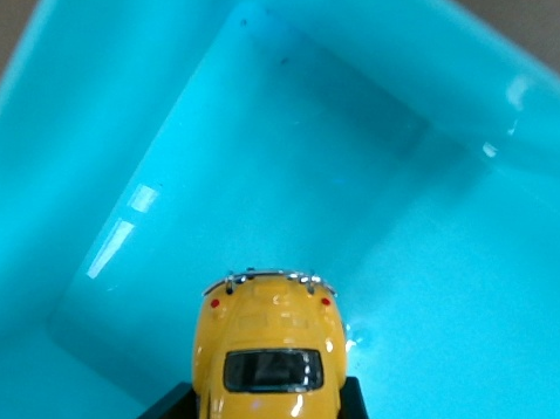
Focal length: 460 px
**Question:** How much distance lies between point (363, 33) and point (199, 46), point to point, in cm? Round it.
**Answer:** 8 cm

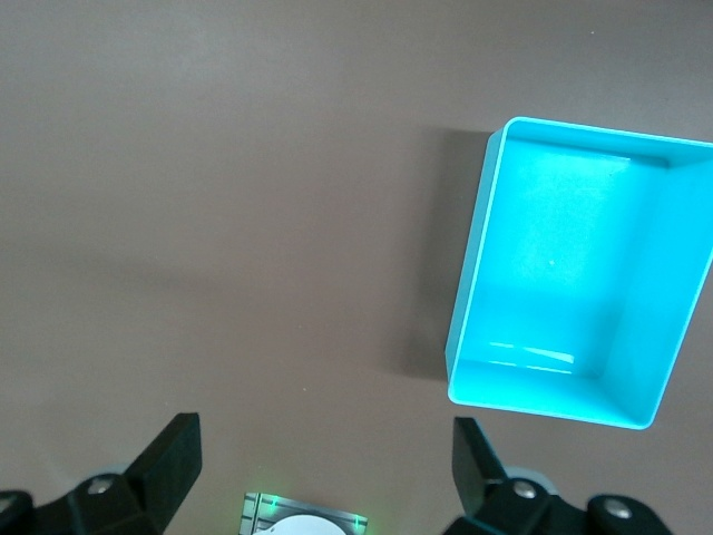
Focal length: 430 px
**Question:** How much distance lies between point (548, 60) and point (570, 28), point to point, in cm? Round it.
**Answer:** 4 cm

